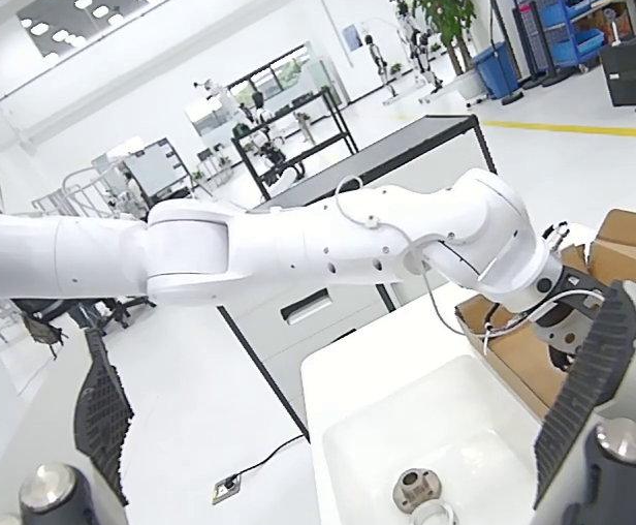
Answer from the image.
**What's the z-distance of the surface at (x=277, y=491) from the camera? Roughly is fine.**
Approximately 182 centimetres.

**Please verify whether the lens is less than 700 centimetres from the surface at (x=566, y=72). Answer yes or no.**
yes

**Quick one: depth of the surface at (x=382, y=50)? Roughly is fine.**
That's 664 centimetres.

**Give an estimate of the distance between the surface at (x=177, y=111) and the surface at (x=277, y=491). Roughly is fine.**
~587 centimetres

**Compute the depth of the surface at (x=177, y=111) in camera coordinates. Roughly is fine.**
Looks like 672 centimetres.

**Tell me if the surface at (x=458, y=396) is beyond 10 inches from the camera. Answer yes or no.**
yes

